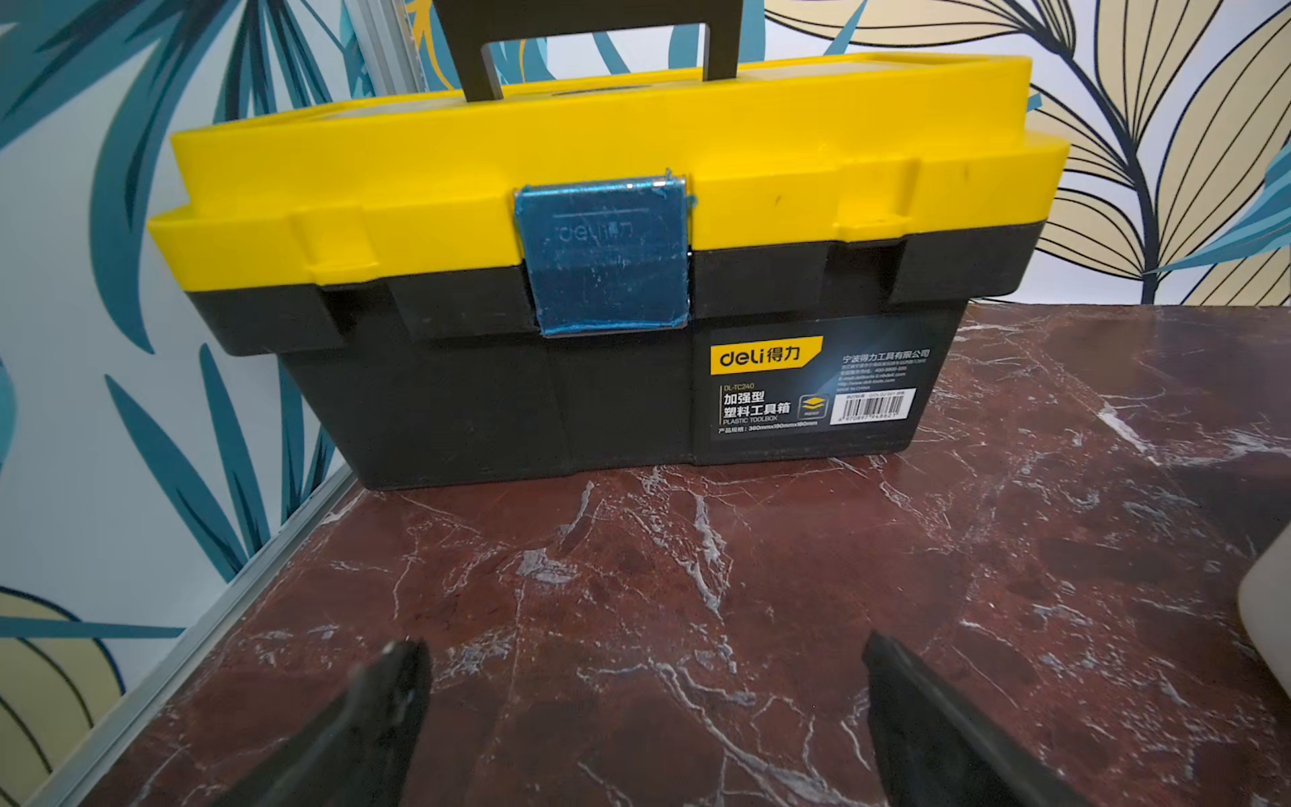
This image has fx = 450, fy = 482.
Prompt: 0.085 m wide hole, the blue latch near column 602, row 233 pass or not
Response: Yes.

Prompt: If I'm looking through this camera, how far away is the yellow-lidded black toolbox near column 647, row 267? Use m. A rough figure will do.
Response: Maybe 0.18 m.

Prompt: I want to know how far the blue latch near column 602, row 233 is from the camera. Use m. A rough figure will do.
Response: Maybe 0.17 m.

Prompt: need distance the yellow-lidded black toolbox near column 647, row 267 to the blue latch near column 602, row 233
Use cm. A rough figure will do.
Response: Somewhere around 2 cm.

